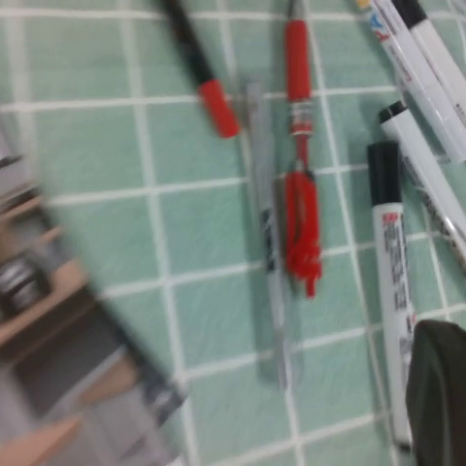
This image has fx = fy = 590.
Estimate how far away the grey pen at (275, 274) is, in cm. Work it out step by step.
True size ≈ 14.7 cm
Edge pixels: (254, 80), (287, 385)
Size in pixels = √((287 − 254)² + (385 − 80)²) = 307 px
Depth = focal length × true size ÷ size in pixels = 590 × 14.7 ÷ 307 = 28.3 cm
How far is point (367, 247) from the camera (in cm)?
30.4
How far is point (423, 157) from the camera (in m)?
0.309
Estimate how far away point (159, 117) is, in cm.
27.3
